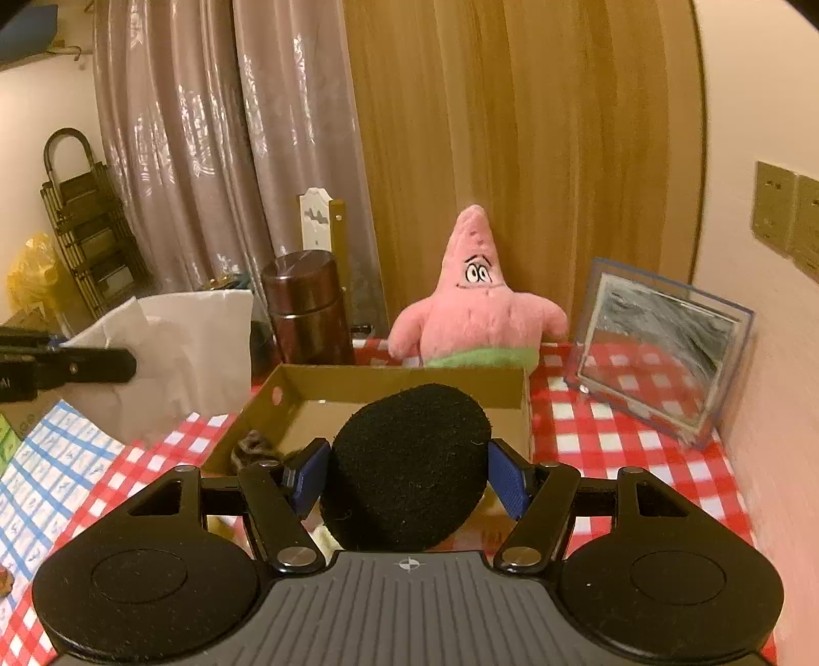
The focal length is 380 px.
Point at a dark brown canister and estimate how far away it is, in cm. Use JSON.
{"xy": [307, 312], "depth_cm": 48.6}
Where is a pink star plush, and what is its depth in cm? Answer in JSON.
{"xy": [481, 307], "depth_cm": 44.1}
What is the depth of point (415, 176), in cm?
49.0
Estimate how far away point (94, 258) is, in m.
1.493
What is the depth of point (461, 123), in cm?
43.4
